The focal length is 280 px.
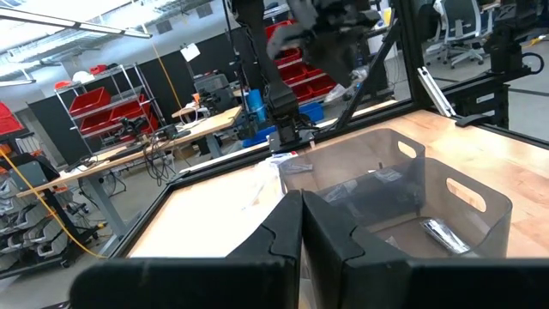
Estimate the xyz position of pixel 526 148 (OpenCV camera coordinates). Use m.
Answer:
(0.379, -0.015, 0.418)

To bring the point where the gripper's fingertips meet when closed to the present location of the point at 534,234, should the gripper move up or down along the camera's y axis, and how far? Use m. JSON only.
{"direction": "down", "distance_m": 0.059}

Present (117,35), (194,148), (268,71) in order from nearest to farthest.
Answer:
(268,71)
(194,148)
(117,35)

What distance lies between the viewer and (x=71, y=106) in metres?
4.280

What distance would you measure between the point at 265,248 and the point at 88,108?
5.214m

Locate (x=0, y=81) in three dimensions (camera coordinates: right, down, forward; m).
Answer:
(-4.077, -1.128, 4.064)

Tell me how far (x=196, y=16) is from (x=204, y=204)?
4411 millimetres

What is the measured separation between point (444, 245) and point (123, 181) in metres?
4.800

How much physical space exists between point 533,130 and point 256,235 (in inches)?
112.67

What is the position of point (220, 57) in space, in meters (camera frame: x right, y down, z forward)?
(-0.883, -1.555, 4.285)

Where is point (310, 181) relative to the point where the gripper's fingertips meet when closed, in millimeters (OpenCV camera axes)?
(47, 22, 373)

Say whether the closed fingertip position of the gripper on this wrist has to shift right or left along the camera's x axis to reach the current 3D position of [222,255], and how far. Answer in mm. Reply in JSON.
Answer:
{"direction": "left", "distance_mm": 94}

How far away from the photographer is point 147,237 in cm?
57.2

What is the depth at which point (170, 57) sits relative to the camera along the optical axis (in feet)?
13.974

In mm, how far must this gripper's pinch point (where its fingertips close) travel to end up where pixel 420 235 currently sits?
274

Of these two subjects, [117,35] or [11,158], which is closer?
[11,158]

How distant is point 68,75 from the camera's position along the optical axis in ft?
14.173

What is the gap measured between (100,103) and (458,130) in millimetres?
4941

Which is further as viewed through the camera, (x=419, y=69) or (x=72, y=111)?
(x=72, y=111)

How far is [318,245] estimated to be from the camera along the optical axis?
0.077m

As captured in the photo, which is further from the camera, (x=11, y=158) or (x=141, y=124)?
(x=141, y=124)

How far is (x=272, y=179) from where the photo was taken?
62.7 centimetres

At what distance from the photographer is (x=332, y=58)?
385mm

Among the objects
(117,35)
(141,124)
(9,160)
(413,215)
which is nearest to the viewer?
(413,215)

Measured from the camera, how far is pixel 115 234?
9.264ft

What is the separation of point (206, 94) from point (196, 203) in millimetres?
2340

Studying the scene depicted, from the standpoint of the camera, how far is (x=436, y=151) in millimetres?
502
